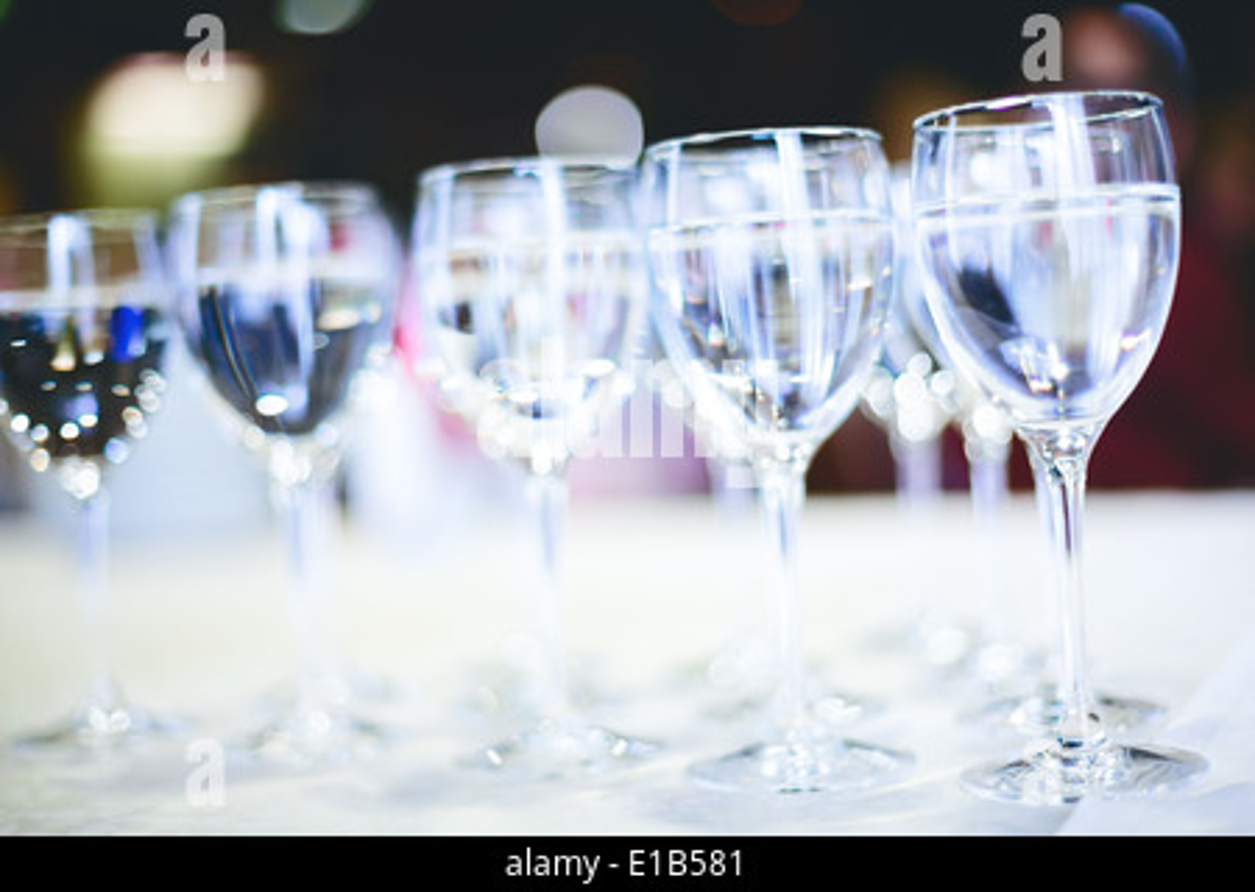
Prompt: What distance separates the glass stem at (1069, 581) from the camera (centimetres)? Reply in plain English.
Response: The range from the camera to the glass stem at (1069, 581) is 70.5 centimetres.

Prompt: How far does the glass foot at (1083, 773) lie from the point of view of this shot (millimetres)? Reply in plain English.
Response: In camera coordinates, the glass foot at (1083, 773) has a depth of 694 millimetres.

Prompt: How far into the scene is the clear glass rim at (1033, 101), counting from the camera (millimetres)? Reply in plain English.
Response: The z-distance from the camera to the clear glass rim at (1033, 101) is 685 millimetres.

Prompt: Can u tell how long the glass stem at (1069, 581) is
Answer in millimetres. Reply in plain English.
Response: Lengthwise, the glass stem at (1069, 581) comes in at around 86 millimetres.

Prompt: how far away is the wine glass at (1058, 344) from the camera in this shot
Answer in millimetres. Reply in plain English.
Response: Measured from the camera, the wine glass at (1058, 344) is 679 millimetres away.

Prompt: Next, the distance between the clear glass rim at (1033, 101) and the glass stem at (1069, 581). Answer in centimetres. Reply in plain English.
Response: As the crow flies, the clear glass rim at (1033, 101) to the glass stem at (1069, 581) is 13.0 centimetres.

